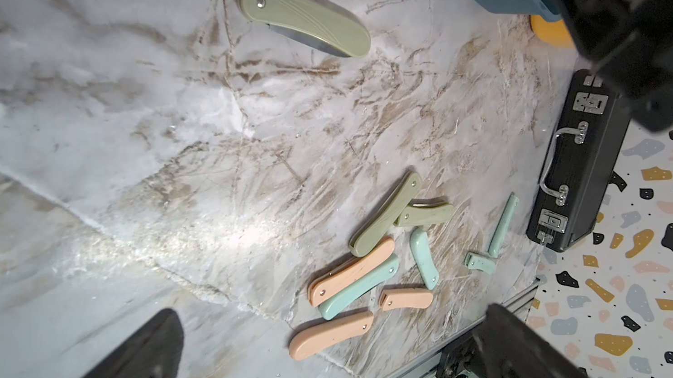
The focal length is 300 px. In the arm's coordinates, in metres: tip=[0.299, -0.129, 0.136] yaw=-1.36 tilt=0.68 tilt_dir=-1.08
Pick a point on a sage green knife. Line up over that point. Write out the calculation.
Sage green knife: at (296, 16)
Spot straight below the gripper: (208, 187)
Gap right in the image ≈ 0.061 m
Gap up in the image ≈ 0.095 m
Image right, in the arm's axes = (cos(yaw), sin(yaw)) = (cos(-1.36), sin(-1.36)) = (0.209, -0.978)
Image up, in the arm's axes = (-sin(yaw), cos(yaw)) = (0.978, 0.209)
Move = gap right * image right + gap up * image up = 0.061 * (0.209, -0.978) + 0.095 * (0.978, 0.209) = (0.106, -0.040) m
Goal = tip + move = (0.299, -0.129) + (0.106, -0.040) = (0.405, -0.169) m
Length of the move = sqrt(0.106^2 + (-0.040)^2) = 0.113 m
Already lined up (within 0.02 m)? 0.113 >= 0.02, so no
